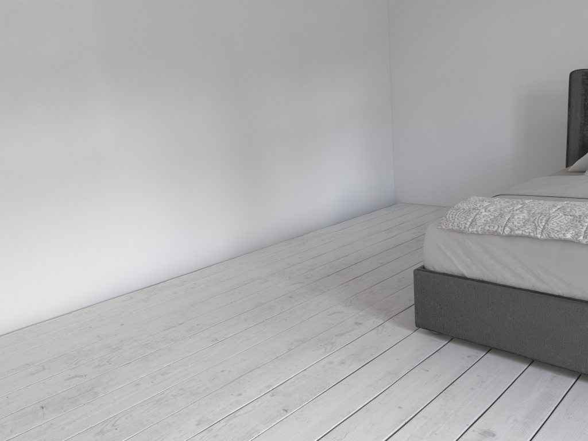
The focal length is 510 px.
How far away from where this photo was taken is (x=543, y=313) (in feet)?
6.31

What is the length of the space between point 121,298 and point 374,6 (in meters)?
3.50

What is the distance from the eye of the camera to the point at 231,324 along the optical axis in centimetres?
264

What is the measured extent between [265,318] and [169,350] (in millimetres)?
525

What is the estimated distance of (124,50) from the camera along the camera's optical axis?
10.2 ft

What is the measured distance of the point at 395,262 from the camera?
135 inches

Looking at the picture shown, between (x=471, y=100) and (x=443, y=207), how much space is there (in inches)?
40.7

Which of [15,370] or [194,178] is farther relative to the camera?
[194,178]

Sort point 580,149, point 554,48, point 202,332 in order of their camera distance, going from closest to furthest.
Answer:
point 202,332
point 580,149
point 554,48

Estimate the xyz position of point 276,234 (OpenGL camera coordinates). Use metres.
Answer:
(-0.14, -0.13, -4.19)

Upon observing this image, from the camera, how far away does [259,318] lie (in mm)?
2681

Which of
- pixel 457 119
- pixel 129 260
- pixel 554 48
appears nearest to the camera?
pixel 129 260

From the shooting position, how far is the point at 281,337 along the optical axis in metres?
2.45

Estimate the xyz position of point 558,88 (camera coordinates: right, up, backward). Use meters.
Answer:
(2.10, 1.03, -4.04)

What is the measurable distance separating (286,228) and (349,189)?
88 centimetres

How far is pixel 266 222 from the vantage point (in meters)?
4.10

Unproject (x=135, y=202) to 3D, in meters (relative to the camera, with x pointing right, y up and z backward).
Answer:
(-1.02, 0.10, -3.28)

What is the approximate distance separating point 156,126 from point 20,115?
82 cm

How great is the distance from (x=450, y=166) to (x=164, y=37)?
9.42 ft

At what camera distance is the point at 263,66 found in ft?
12.9

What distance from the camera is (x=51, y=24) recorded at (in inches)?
111

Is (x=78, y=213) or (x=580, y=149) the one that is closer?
(x=78, y=213)

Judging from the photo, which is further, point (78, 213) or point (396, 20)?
point (396, 20)
